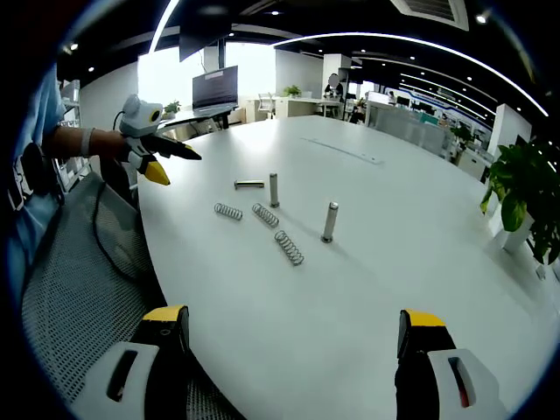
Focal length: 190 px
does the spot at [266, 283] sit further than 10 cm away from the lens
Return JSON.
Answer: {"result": true}
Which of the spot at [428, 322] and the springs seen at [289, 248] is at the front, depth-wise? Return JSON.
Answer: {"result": "spot at [428, 322]"}
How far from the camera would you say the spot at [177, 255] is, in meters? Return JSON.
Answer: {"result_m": 0.225}
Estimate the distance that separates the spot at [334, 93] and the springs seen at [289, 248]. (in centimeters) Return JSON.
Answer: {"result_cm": 445.7}
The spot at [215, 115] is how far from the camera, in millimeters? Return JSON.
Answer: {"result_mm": 703}
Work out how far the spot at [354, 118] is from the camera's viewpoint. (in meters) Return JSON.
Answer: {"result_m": 3.653}
